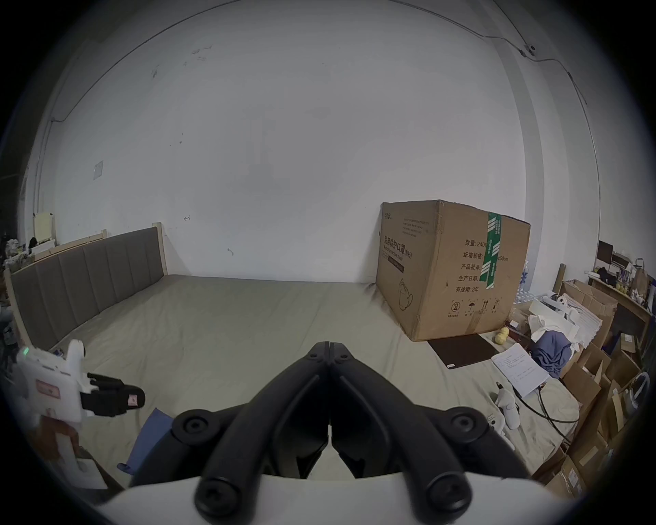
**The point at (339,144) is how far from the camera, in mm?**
Measured from the camera, the point at (339,144) is 1000 millimeters away.

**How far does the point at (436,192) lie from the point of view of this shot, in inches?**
Seen from the camera, the point at (436,192) lies at a depth of 42.8 inches.

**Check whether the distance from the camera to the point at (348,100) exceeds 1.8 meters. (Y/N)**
N

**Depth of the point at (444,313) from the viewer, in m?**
From the viewpoint of this photo, the point at (444,313) is 0.605 meters away.

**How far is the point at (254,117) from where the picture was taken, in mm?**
The estimated depth of the point at (254,117) from the camera is 923 millimeters.

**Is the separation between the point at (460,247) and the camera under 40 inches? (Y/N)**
Y

